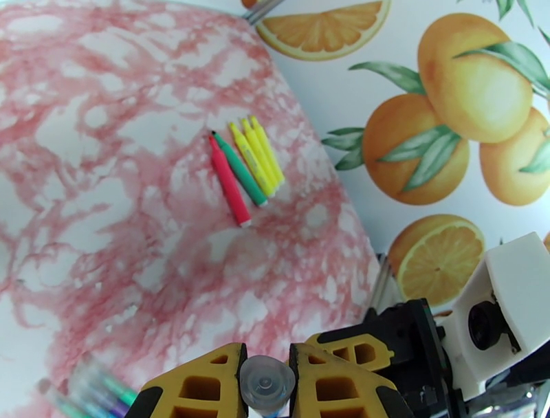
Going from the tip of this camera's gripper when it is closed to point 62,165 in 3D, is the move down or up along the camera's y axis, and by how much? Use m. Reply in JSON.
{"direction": "up", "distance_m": 0.091}

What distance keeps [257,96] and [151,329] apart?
1.383 feet

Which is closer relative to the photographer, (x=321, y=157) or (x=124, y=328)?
(x=124, y=328)

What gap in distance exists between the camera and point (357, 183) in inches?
27.90

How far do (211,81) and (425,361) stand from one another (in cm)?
44.2

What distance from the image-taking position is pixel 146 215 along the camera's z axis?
0.882 feet

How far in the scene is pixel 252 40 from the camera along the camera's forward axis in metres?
0.576

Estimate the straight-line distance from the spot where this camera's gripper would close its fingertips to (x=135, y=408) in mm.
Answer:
52

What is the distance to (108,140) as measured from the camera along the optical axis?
0.255 m

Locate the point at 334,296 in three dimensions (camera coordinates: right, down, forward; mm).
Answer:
(111, 142, 474)

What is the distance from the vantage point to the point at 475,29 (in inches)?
15.65

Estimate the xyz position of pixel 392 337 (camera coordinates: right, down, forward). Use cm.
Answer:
(6.0, 6.0, 12.2)

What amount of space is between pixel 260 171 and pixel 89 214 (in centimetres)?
24.7

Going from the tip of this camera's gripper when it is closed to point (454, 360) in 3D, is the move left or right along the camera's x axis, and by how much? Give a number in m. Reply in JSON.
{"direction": "right", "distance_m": 0.094}

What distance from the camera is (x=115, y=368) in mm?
190

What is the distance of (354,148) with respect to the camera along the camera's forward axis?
679mm

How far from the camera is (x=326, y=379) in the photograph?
0.068m

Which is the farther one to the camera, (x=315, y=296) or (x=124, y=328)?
(x=315, y=296)

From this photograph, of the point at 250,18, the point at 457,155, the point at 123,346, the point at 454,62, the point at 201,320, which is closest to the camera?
the point at 123,346

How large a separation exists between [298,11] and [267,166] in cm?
47.1

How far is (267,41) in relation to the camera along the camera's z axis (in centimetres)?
66.5

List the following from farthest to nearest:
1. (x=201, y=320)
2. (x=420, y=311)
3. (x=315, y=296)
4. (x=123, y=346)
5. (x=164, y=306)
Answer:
(x=315, y=296) > (x=201, y=320) > (x=164, y=306) > (x=123, y=346) > (x=420, y=311)

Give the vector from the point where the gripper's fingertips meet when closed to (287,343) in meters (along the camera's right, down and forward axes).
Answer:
(0.021, 0.122, 0.264)

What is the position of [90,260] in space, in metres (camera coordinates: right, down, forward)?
(-0.152, 0.041, 0.210)

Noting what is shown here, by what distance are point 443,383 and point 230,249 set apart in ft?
0.897

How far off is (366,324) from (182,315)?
7.56 inches

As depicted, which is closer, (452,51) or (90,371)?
(90,371)
